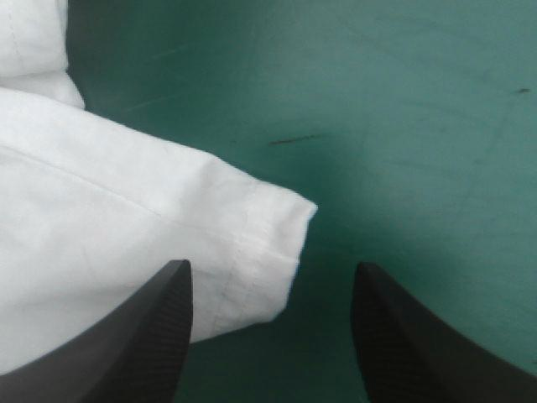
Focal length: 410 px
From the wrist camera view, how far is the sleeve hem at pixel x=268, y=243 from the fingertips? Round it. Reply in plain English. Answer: From the fingertips, the distance to the sleeve hem at pixel x=268, y=243 comes to 2 cm.
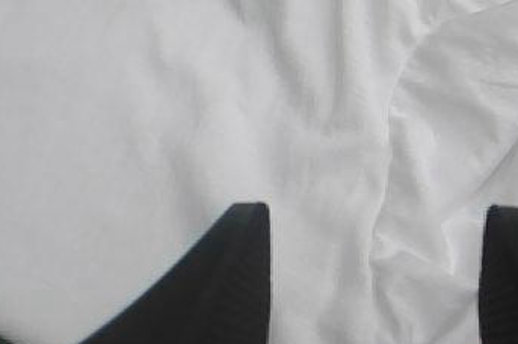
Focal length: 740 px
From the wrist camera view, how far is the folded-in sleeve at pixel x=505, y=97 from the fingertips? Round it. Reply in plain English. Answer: From the fingertips, the distance to the folded-in sleeve at pixel x=505, y=97 comes to 22 cm.
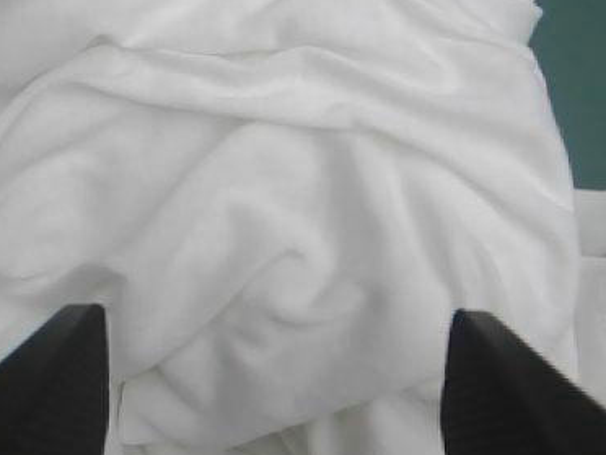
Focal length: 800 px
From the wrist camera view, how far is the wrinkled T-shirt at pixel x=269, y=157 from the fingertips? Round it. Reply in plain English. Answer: From the fingertips, the distance to the wrinkled T-shirt at pixel x=269, y=157 comes to 8 cm.
